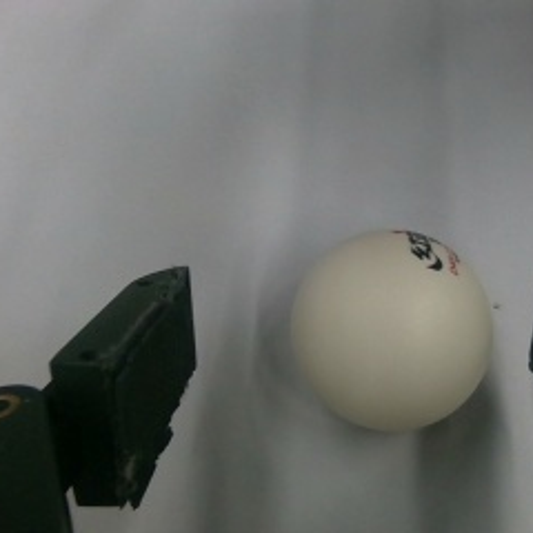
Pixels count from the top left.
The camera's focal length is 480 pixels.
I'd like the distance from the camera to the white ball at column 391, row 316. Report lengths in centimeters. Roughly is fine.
approximately 8 centimeters

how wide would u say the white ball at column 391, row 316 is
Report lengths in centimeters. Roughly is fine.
approximately 4 centimeters

